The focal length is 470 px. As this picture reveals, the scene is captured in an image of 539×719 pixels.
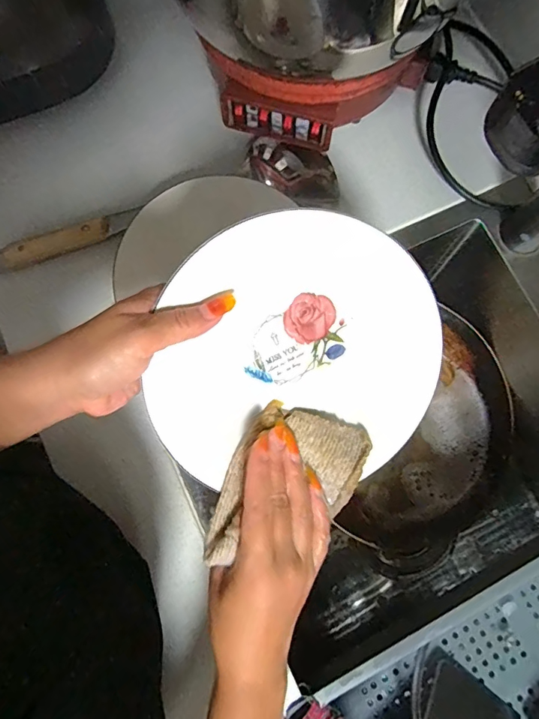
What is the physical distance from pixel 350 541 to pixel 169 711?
0.984ft

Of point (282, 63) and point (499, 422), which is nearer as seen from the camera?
point (282, 63)

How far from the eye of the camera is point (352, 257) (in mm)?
301

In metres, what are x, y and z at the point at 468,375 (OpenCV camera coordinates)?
(0.264, 0.021, 0.618)

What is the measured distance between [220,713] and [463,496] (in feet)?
1.315

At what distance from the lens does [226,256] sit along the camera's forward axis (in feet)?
0.907

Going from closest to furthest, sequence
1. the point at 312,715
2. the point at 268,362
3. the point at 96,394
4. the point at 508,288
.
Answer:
the point at 96,394, the point at 268,362, the point at 312,715, the point at 508,288

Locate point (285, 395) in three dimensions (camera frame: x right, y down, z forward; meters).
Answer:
(0.012, 0.026, 0.338)

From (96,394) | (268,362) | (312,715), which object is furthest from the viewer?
(312,715)

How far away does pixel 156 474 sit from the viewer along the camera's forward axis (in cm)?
42.5

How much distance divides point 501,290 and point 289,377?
359 millimetres

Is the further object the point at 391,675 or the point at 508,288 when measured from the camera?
the point at 508,288

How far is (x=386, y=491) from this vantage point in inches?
23.32

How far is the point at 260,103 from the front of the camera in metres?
0.436

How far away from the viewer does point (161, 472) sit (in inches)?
16.75

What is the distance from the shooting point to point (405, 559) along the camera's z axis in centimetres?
60.2

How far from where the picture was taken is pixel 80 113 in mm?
490

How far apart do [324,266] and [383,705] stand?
441 millimetres

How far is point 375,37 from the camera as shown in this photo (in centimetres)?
37.3

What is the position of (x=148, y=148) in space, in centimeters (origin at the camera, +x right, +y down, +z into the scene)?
(-13.1, -22.7, 50.2)

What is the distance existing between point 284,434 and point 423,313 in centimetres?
12.5

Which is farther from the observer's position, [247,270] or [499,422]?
[499,422]

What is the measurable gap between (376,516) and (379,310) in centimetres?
34.5
